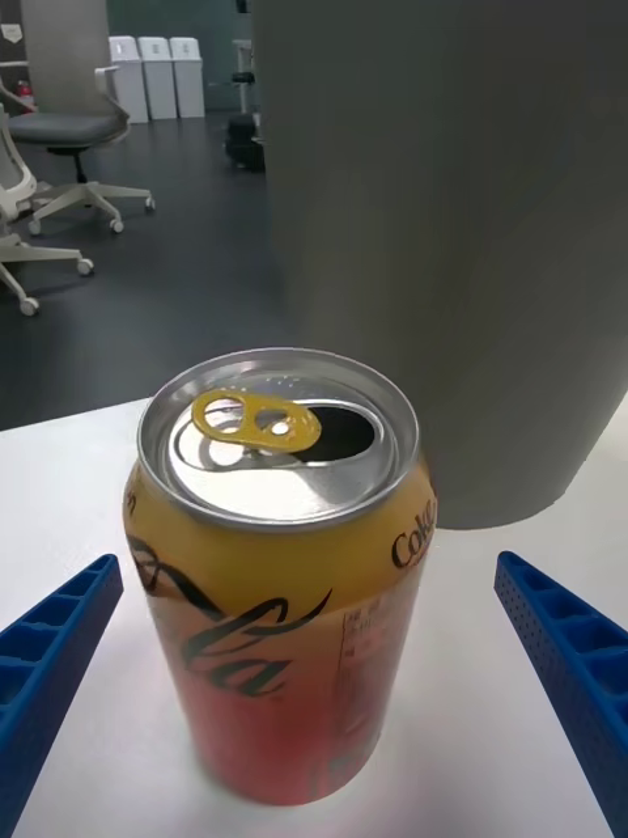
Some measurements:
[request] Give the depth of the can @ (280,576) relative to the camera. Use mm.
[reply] Close to 85 mm.
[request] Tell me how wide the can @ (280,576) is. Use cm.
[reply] roughly 5.8 cm
